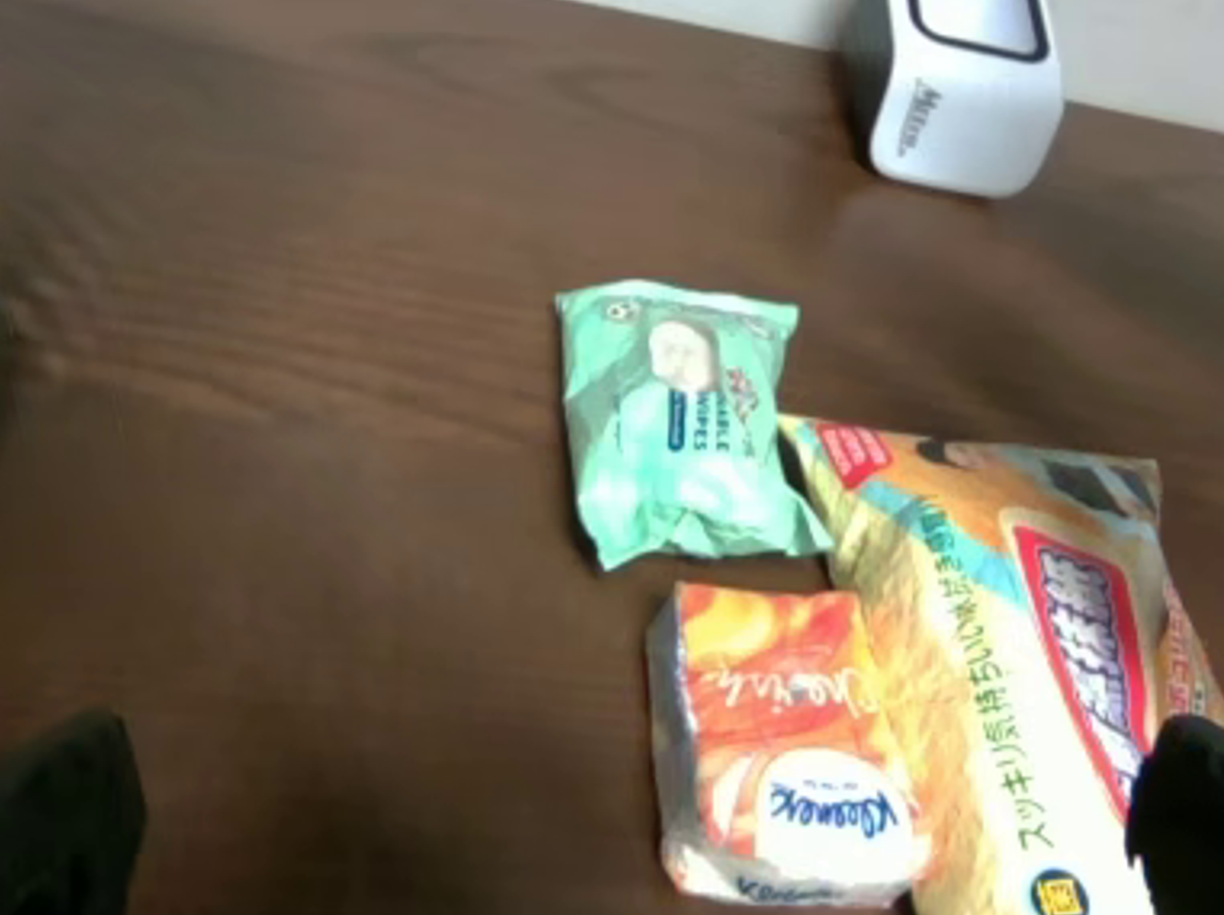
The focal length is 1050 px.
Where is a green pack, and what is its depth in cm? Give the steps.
Pixel: (676, 351)
Opposite edges: (568, 435), (776, 410)
Size in pixels = √((776 − 568)² + (435 − 410)²) = 209 px
True size ≈ 6.2 cm
Depth = focal length × true size / size in pixels = 1050 × 6.2 / 209 = 31.1 cm
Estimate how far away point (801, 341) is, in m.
0.394
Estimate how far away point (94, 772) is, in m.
0.088
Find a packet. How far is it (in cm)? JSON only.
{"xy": [997, 560], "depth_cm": 25.8}
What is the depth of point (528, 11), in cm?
54.5
